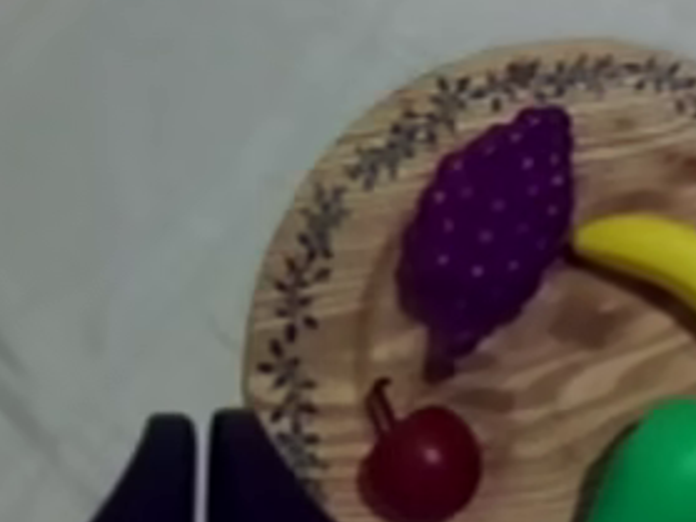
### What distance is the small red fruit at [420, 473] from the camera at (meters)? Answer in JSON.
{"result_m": 0.401}

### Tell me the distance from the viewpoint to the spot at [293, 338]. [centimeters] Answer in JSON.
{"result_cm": 46.3}

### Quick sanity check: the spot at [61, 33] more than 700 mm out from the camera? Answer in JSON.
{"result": false}

